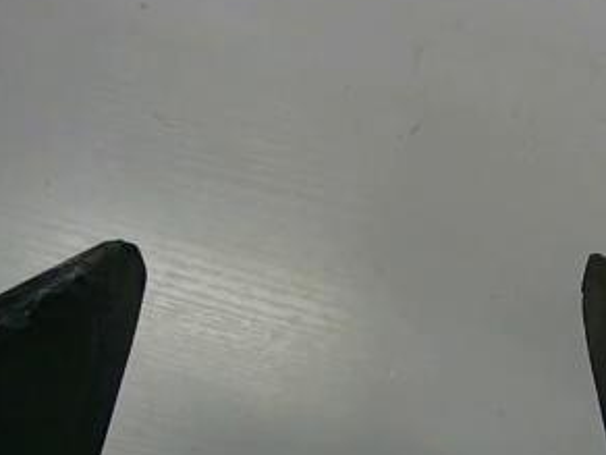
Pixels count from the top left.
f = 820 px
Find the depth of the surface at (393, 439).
0.356 m
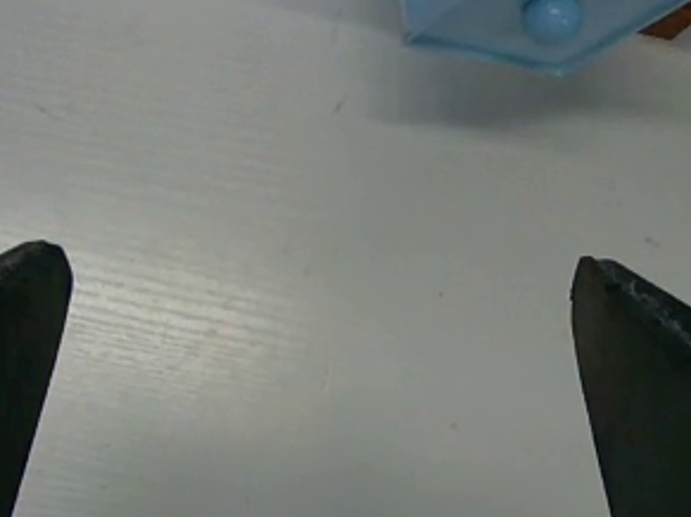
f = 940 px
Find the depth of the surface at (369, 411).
0.365 m
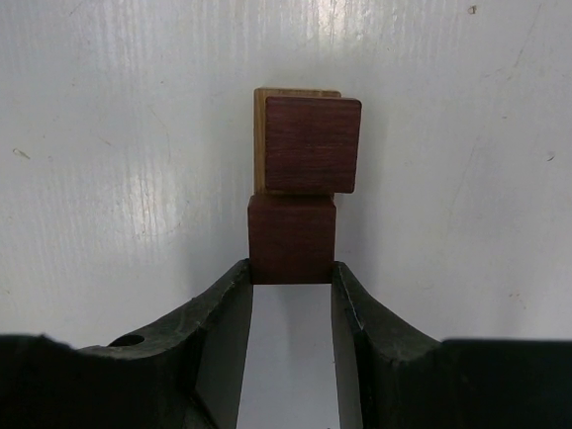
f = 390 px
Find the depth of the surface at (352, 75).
0.142 m
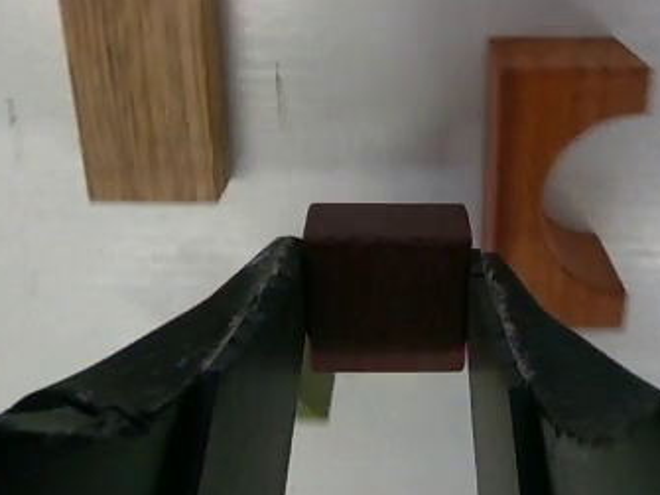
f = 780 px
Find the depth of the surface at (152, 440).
0.067 m
